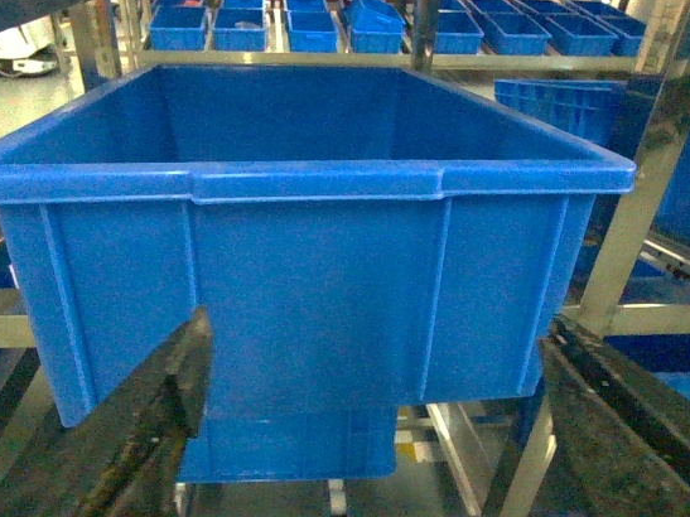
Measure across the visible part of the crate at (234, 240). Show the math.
Physical size ~ 30.6 cm
Edges: (9, 250), (584, 227)
Size in pixels = sqrt((584 - 9)**2 + (250 - 227)**2) = 575 px
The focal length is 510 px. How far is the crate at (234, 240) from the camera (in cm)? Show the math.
Depth = focal length * physical size / size in pixels = 510 * 30.6 / 575 = 27.1 cm
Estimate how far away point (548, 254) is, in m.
0.29
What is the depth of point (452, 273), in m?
0.29
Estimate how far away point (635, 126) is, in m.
0.39
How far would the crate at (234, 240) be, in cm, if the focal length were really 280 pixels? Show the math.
Depth = focal length * physical size / size in pixels = 280 * 30.6 / 575 = 14.9 cm
